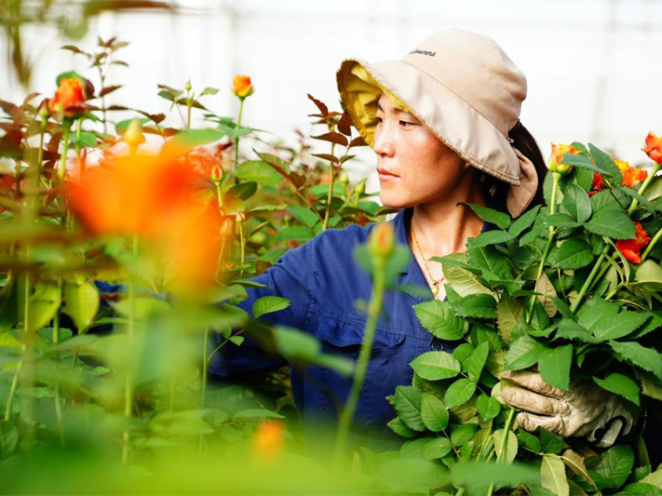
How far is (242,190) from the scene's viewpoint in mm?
1103

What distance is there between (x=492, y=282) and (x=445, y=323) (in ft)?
0.35

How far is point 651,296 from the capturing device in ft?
3.40

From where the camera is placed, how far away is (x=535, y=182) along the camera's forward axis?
4.95ft

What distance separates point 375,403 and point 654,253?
62cm

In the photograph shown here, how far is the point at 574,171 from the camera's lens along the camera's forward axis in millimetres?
1081

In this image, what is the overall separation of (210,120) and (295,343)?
3.52ft

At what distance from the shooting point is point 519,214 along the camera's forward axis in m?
1.51

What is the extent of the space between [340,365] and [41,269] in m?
0.20

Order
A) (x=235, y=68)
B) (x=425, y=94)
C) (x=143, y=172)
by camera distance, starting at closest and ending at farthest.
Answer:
(x=143, y=172)
(x=425, y=94)
(x=235, y=68)

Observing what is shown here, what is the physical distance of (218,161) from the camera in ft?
3.43

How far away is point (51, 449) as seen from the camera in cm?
27

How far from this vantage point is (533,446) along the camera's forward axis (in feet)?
3.34

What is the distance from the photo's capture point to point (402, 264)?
0.34 m

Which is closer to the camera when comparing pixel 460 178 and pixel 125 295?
pixel 125 295

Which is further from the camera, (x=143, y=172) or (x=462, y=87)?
(x=462, y=87)

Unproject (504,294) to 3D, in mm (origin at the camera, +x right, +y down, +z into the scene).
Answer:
(251, 68, 1045)

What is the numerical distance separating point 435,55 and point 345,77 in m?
0.22

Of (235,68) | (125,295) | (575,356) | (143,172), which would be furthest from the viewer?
(235,68)

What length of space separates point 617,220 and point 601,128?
705 cm

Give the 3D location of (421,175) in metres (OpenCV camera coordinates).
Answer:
(0.18, -0.15, 1.44)

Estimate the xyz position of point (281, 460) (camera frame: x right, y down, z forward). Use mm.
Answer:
(-19, 84, 285)
